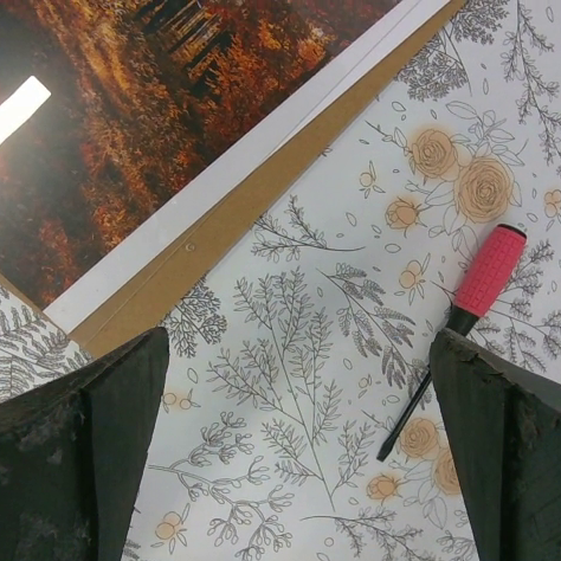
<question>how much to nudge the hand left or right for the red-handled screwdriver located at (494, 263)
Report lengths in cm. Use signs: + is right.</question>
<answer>+11.3</answer>
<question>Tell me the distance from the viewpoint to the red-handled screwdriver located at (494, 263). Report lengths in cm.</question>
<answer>26.8</answer>
